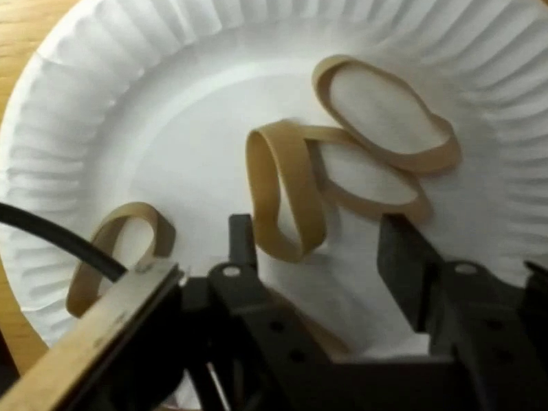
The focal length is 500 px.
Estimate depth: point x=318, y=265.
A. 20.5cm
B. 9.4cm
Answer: A
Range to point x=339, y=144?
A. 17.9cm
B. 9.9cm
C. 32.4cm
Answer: A
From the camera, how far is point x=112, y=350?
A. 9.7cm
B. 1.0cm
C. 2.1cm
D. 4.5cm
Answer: A
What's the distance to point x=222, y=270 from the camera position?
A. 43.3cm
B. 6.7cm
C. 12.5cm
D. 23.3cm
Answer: C
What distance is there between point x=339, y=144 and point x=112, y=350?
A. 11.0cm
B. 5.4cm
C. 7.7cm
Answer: A
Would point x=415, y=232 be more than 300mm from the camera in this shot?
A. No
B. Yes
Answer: A
